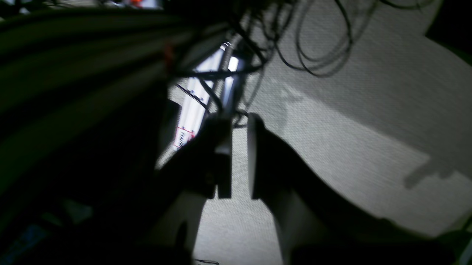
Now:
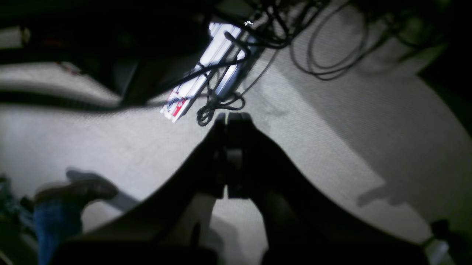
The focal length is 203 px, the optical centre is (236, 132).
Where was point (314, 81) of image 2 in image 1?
[314, 77]
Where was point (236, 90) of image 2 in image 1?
[238, 107]
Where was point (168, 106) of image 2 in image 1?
[179, 142]
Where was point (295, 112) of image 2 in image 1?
[305, 112]
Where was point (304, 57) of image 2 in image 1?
[294, 55]
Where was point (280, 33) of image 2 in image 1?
[262, 40]
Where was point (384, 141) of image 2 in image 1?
[414, 115]
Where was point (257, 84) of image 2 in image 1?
[257, 95]
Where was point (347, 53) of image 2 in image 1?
[341, 37]
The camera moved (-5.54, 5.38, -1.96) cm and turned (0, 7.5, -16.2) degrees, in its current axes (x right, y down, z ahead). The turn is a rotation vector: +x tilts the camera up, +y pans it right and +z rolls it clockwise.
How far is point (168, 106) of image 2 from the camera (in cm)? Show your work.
Same point in image 1: (179, 142)
Lens distortion: small
With the camera's turn undone = (179, 142) rotated by (0, -7.5, 16.2) degrees = (149, 122)
Disparity in x = 149 - 168 = -19 px
Pixels from centre = 149 - 236 = -87 px
Depth = (focal length · move right - pixels from centre · move ahead) / disparity = (203 · (-5.54) - (-87) · (-1.96)) / (-19) = (-1124.62 - 170.52) / (-19) = -1295.14 / (-19) = 68.2 cm
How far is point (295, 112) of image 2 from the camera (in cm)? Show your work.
Same point in image 1: (305, 112)
Lens distortion: small
With the camera's turn undone = (305, 112) rotated by (0, -7.5, 16.2) degrees = (279, 128)
Disparity in x = 279 - 295 = -16 px
Pixels from centre = 279 - 236 = 43 px
Depth = (focal length · move right - pixels from centre · move ahead) / disparity = (203 · (-5.54) - 43 · (-1.96)) / (-16) = (-1124.62 - (-84.28)) / (-16) = -1040.34 / (-16) = 65.0 cm
